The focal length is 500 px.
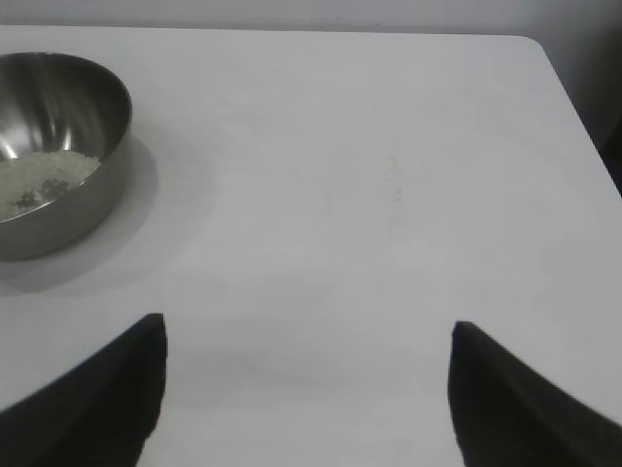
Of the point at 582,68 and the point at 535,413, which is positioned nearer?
the point at 535,413

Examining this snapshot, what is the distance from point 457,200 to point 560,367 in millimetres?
175

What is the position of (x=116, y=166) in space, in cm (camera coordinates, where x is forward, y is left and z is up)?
(40.4, 15.9, 4.5)

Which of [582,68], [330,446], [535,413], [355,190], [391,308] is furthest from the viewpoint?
[582,68]

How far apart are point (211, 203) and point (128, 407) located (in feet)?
1.268

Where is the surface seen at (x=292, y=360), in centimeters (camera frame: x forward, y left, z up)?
(37.0, 1.6, -10.2)

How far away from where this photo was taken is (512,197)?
1.593 ft

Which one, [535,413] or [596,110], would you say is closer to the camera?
[535,413]

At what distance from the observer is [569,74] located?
29.56 inches

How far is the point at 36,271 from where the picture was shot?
0.421 meters

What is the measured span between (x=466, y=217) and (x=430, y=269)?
7.3 centimetres

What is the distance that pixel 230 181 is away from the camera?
0.497 meters

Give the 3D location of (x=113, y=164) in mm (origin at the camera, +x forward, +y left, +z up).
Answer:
(396, 159, 46)

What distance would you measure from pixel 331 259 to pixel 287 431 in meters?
0.149

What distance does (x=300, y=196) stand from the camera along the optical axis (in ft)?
1.589

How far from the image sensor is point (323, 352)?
37.5 cm

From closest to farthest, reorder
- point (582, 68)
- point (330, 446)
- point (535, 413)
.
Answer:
point (535, 413) → point (330, 446) → point (582, 68)

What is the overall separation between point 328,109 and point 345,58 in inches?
4.42

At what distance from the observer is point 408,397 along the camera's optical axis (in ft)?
1.160

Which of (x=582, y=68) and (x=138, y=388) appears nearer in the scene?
(x=138, y=388)

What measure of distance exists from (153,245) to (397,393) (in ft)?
0.791

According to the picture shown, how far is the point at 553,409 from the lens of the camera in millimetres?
84

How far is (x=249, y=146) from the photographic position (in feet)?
1.745
